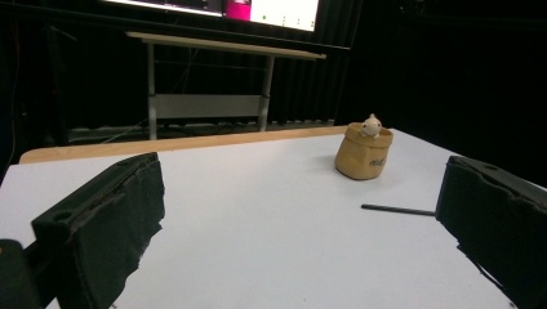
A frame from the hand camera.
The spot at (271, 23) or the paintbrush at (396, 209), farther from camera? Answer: spot at (271, 23)
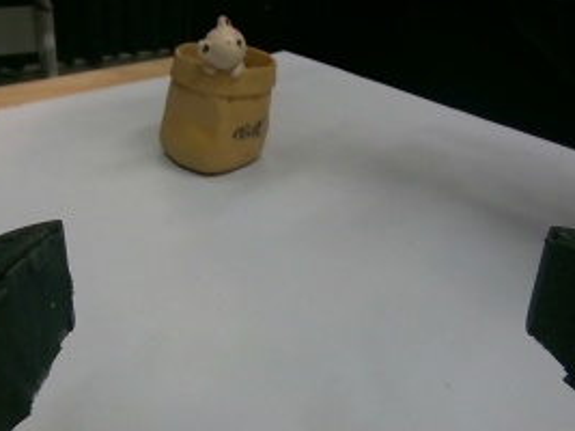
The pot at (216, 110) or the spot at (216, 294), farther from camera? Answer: pot at (216, 110)
